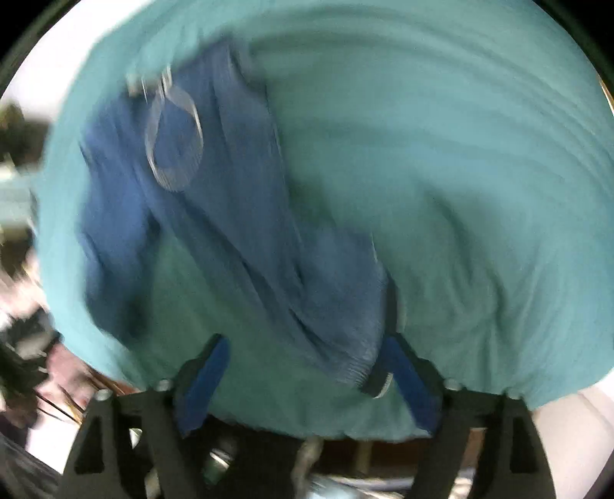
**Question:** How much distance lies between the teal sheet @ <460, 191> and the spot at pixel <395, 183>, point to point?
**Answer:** 6.6cm

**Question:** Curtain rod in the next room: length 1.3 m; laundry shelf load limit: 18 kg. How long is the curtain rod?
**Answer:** 1.3 m

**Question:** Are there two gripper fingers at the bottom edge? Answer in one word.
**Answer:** Yes

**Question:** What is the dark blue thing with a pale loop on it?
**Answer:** It looks like a crumpled piece of dark blue fabric, perhaps a garment.

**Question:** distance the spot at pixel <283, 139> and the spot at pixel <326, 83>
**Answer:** 8.1cm

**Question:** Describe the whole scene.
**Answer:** A wrinkled dark blue cloth item with a pale loop lies on a large teal fabric surface. Two dark gripper fingers with blue pads reach in from the bottom, and blurry clutter shows around the edges.

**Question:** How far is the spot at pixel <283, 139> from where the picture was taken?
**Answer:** 21.2cm

